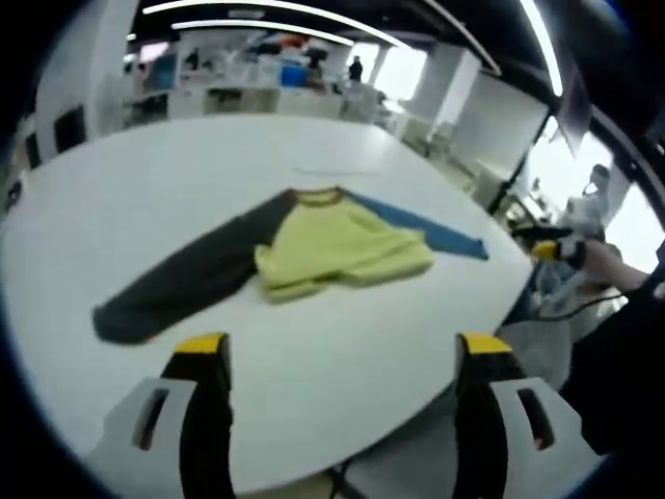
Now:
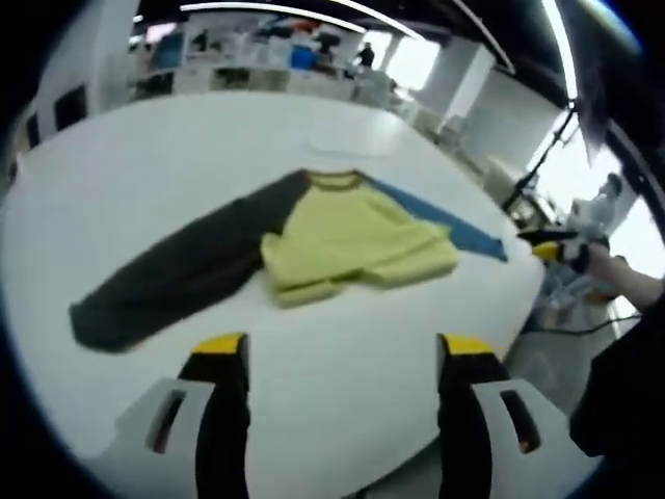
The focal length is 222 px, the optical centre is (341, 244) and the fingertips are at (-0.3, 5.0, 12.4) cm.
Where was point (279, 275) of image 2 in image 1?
[269, 277]
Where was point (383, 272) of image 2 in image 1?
[359, 273]
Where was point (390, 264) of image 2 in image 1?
[365, 266]
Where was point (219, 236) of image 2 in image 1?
[220, 248]
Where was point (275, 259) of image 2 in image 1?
[267, 265]
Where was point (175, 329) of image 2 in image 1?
[184, 324]
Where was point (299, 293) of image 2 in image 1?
[286, 291]
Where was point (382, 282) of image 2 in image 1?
[358, 281]
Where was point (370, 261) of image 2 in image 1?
[347, 264]
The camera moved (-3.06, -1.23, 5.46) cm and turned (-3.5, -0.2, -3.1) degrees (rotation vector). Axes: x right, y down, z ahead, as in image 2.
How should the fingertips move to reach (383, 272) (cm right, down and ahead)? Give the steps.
In image 1: (359, 273)
Lens distortion: small
Without the rotation = (359, 273) rotated by (3.5, 0.2, 3.1) degrees = (358, 260)
Disparity in x = 358 - 383 = -25 px
Pixels from centre = 358 - 341 = 17 px
Depth = (focal length × move right - pixels from centre × move ahead) / disparity = (222 × (-3.06) - 17 × 5.46) / (-25) = (-679.32 - 92.82) / (-25) = -772.14 / (-25) = 30.9 cm
Right of the camera ≈ 6.1 cm
Down from the camera ≈ 4.0 cm
Offset = (right, down, depth) - fingertips = (6.1, 4.0, 30.9) - (-0.3, 5.0, 12.4) = (6.4, -1.0, 18.5) cm
Would closing now pinch that exact spot? no
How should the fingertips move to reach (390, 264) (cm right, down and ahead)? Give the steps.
In image 1: (365, 266)
Lens distortion: small
Without the rotation = (365, 266) rotated by (3.5, 0.2, 3.1) degrees = (365, 254)
Disparity in x = 365 - 390 = -25 px
Pixels from centre = 365 - 341 = 24 px
Depth = (focal length × move right - pixels from centre × move ahead) / disparity = (222 × (-3.06) - 24 × 5.46) / (-25) = (-679.32 - 131.04) / (-25) = -810.36 / (-25) = 32.4 cm
Right of the camera = (x - centre x) × depth / focal length = (390 - 341) × 32.4 / 222 = 7.2 cm
Down from the camera = (y - centre y) × depth / focal length = (264 - 244) × 32.4 / 222 = 2.9 cm
Offset = (right, down, depth) - fingertips = (7.2, 2.9, 32.4) - (-0.3, 5.0, 12.4) = (7.5, -2.1, 20.0) cm
Would closing now pinch that exact spot? no
